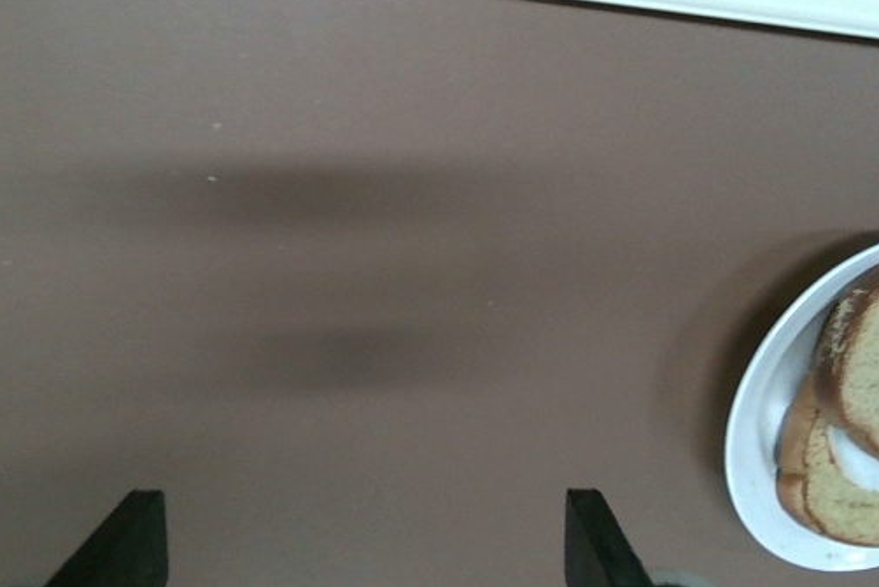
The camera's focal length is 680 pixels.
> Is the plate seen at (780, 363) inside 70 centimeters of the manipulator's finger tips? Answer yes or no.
Yes
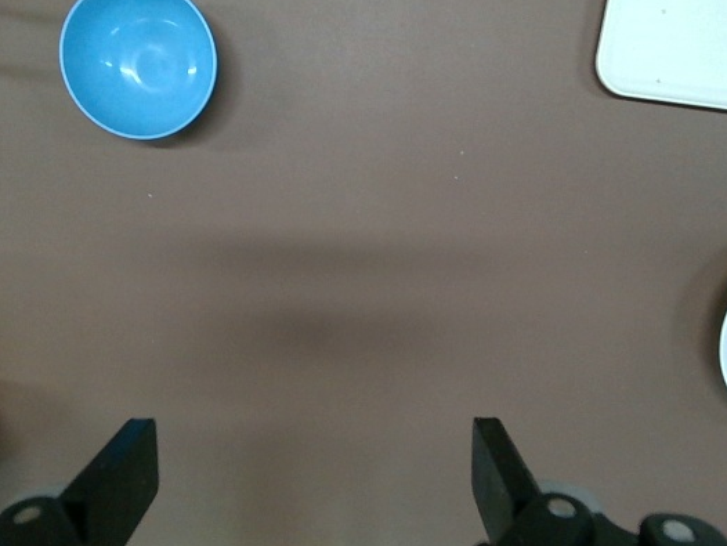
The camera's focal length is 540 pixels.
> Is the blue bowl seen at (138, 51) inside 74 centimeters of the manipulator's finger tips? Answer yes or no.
Yes
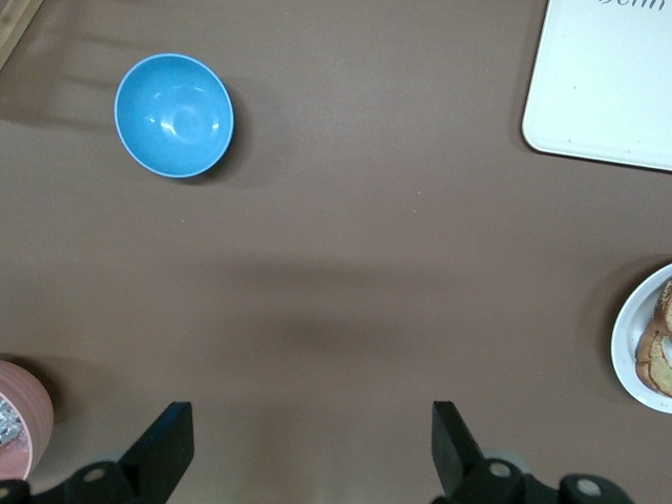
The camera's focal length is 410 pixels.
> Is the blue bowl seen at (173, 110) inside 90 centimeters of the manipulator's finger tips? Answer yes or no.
Yes
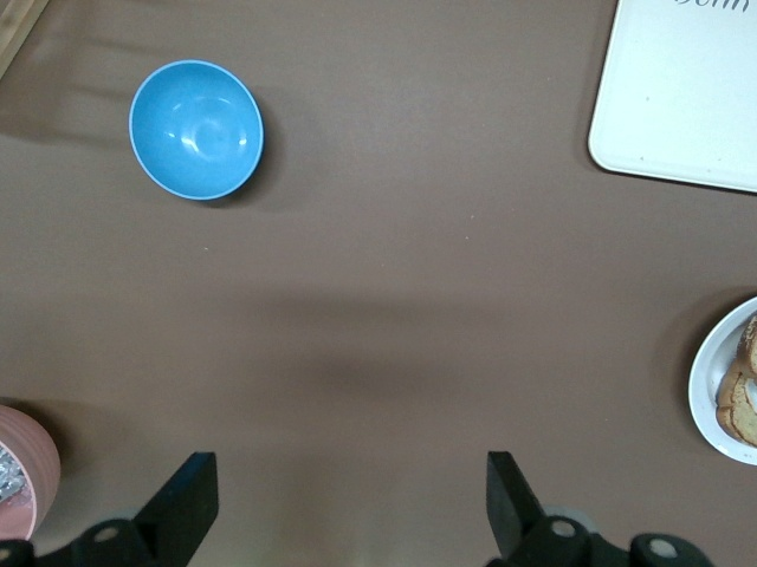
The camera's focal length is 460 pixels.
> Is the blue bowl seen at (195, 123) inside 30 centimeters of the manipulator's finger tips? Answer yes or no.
No
